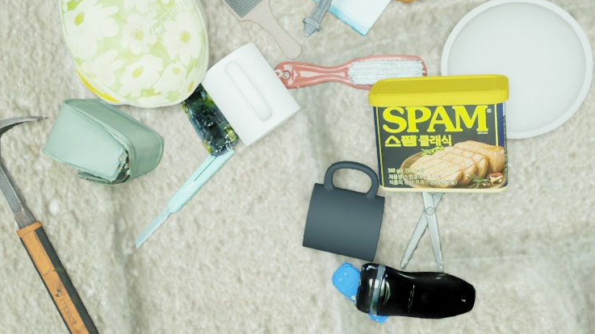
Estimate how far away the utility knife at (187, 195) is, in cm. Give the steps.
Edges: (230, 148), (135, 245)
True size across the line of sight ≈ 15.9 cm
Size in pixels = √((230 − 135)² + (245 − 148)²) = 136 px
Focal length ≈ 740 px
Distance from the camera = focal length × true size / size in pixels = 740 × 15.9 / 136 = 86.5 cm
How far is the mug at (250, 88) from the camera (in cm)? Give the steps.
Edges: (223, 57), (274, 129)
True size across the line of sight ≈ 9.5 cm
Size in pixels = √((274 − 223)² + (129 − 57)²) = 88 px
Distance from the camera = focal length × true size / size in pixels = 740 × 9.5 / 88 = 79.9 cm
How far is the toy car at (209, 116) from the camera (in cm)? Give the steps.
Edges: (190, 95), (228, 151)
True size across the line of sight ≈ 7.7 cm
Size in pixels = √((228 − 190)² + (151 − 95)²) = 68 px
Distance from the camera = focal length × true size / size in pixels = 740 × 7.7 / 68 = 83.8 cm
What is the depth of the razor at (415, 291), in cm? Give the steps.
Edges: (358, 286), (474, 302)
True size across the line of sight ≈ 12.6 cm
Size in pixels = √((474 − 358)² + (302 − 286)²) = 117 px
Distance from the camera = focal length × true size / size in pixels = 740 × 12.6 / 117 = 79.7 cm
